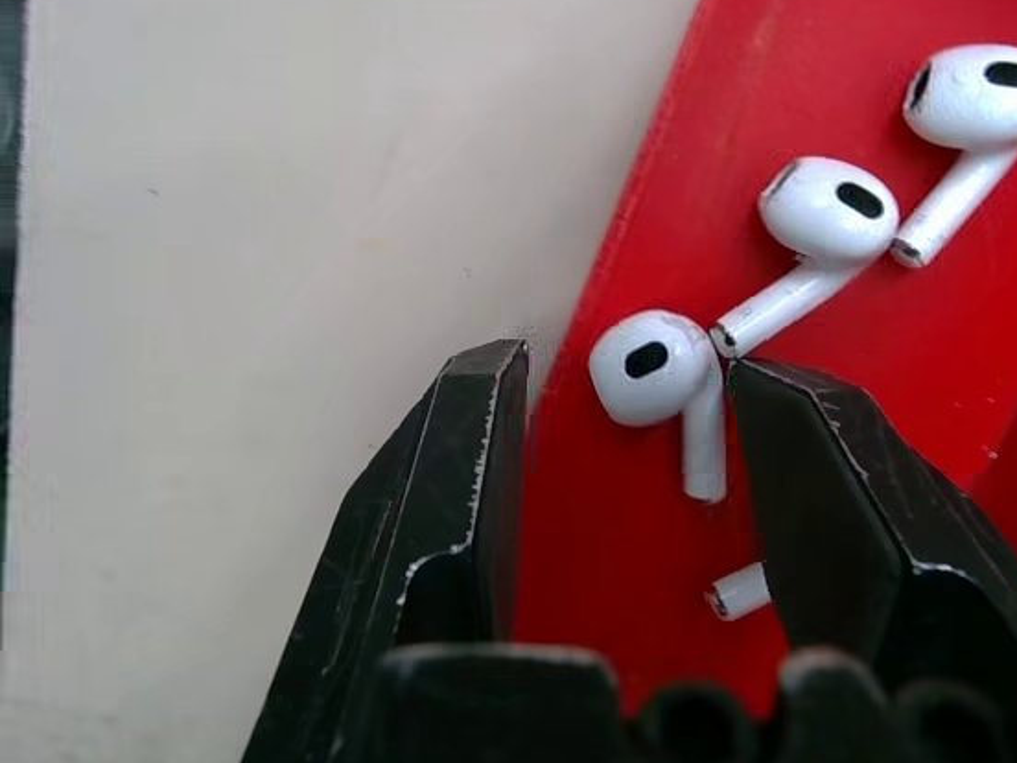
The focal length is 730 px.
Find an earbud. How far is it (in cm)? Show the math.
Pixel: (660, 380)
Edge pixels: (609, 328), (723, 441)
Size in the image = sqrt((723 - 609)**2 + (441 - 328)**2) = 161 px
Physical size ~ 2.4 cm
Depth = focal length * physical size / size in the image = 730 * 2.4 / 161 = 10.9 cm
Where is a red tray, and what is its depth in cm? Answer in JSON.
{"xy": [829, 107], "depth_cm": 11.1}
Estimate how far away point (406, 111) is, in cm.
11.2
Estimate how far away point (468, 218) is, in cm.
11.4
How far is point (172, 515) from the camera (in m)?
0.118
